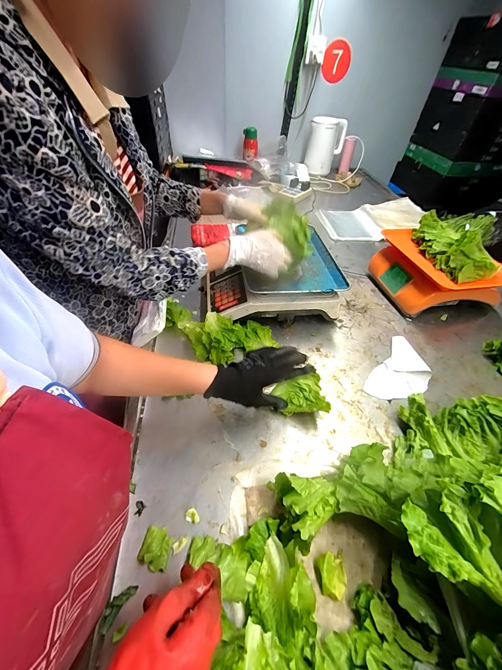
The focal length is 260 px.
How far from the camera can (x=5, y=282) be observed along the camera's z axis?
20.1cm

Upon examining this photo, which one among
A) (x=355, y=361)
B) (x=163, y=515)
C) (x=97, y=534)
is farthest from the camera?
(x=355, y=361)

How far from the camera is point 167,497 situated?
0.387m

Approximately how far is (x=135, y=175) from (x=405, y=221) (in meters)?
1.049

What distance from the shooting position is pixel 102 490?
21.7 centimetres

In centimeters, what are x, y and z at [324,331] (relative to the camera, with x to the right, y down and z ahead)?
(18.1, -1.0, 64.4)

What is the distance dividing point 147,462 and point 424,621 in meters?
0.393

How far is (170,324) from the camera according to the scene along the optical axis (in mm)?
627

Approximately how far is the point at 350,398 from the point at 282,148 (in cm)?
141.5

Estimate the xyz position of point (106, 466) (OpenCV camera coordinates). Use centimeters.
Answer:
(-12.2, 11.1, 22.2)

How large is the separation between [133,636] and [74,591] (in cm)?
6.0

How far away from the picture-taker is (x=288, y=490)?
0.347 m

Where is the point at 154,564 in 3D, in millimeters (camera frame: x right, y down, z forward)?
(-121, 288, 330)

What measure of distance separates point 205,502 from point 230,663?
0.516 feet

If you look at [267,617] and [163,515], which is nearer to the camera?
[267,617]

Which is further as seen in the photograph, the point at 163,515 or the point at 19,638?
the point at 163,515

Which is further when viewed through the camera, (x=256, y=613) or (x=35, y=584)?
(x=256, y=613)

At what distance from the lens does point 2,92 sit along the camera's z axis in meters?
0.244

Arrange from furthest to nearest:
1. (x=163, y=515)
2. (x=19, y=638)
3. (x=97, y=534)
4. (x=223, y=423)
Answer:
(x=223, y=423)
(x=163, y=515)
(x=97, y=534)
(x=19, y=638)

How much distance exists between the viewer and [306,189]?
1252 millimetres

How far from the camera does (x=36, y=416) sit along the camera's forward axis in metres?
0.184

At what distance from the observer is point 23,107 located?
0.260 meters

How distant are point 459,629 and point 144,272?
57.7 cm
